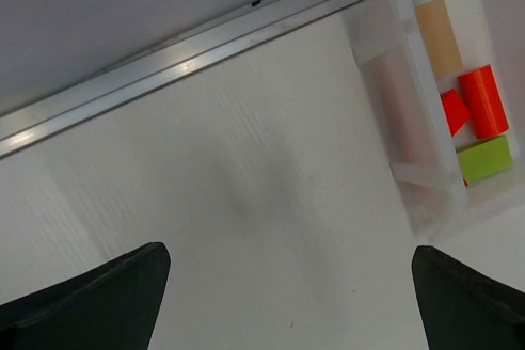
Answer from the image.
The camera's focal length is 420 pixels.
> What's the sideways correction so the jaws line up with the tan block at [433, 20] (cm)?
right by 11 cm
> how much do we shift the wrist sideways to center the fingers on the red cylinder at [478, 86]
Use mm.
right by 144 mm
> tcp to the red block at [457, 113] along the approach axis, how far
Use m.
0.19 m
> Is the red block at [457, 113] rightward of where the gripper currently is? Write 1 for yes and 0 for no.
1
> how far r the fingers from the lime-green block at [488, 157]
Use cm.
26 cm
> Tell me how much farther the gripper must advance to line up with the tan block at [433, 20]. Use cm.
24 cm
